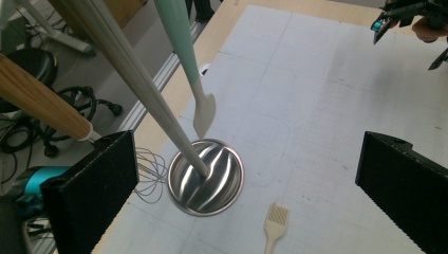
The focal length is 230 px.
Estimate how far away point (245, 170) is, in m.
0.430
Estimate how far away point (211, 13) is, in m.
1.545
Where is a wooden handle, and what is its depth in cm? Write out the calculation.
Location: (23, 91)
Opposite edges: (31, 114), (49, 89)
Size in the image = sqrt((49 - 31)^2 + (114 - 89)^2) = 31 px
Physical size ≈ 1.8 cm
Distance from the camera = focal length * physical size / size in the image = 230 * 1.8 / 31 = 13.4 cm
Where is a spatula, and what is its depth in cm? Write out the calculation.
Location: (276, 221)
Opposite edges: (264, 227), (284, 231)
Size in the image = sqrt((284 - 264)^2 + (231 - 227)^2) = 20 px
Physical size ≈ 3.3 cm
Distance from the camera = focal length * physical size / size in the image = 230 * 3.3 / 20 = 38.0 cm
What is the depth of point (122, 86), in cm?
139.3
